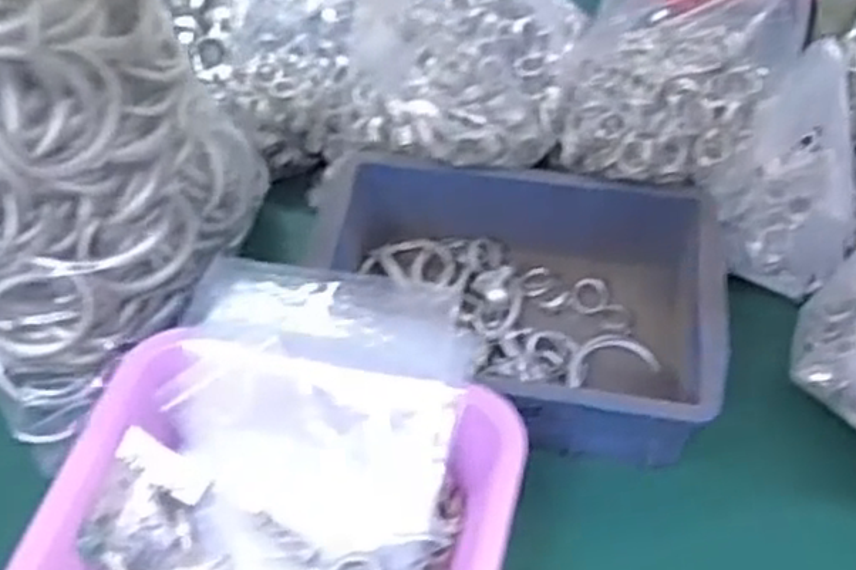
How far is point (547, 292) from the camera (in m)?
0.574
